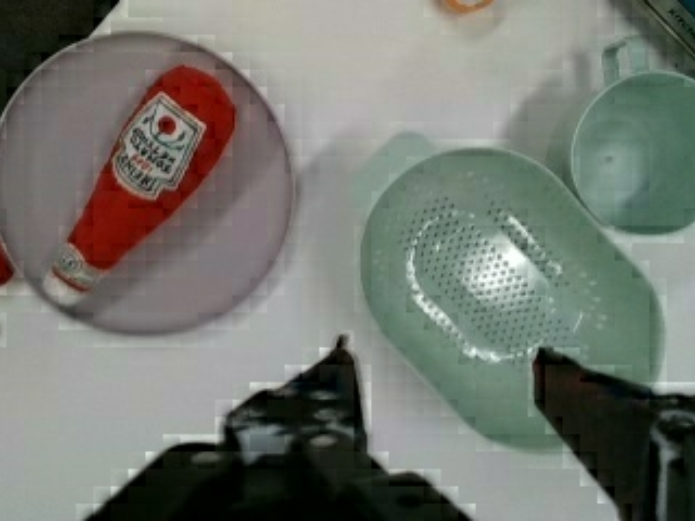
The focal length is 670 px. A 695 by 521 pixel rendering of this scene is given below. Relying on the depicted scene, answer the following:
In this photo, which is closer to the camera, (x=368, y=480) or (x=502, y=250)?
(x=368, y=480)

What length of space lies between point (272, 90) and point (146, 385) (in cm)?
27.4

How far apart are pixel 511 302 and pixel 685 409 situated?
437 mm

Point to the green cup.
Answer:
(652, 148)

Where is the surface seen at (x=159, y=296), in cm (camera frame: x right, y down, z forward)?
(-15.8, 3.0, 55.7)

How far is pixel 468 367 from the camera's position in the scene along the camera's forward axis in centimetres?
55.2

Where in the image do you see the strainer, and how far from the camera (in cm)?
[511, 287], 56.1 cm

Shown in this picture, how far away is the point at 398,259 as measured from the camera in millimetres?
550

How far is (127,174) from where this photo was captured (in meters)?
0.51

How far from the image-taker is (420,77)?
58.8cm

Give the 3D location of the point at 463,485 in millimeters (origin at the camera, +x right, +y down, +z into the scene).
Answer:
(98, 191, 578)

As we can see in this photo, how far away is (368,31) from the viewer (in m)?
0.59

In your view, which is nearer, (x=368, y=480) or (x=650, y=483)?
(x=368, y=480)

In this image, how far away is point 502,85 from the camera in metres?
0.59

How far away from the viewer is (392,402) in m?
0.58

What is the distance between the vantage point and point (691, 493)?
11.7cm

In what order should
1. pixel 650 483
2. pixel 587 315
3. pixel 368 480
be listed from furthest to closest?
pixel 587 315
pixel 650 483
pixel 368 480

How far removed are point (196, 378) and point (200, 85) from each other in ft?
0.79

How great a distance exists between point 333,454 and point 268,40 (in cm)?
52.7
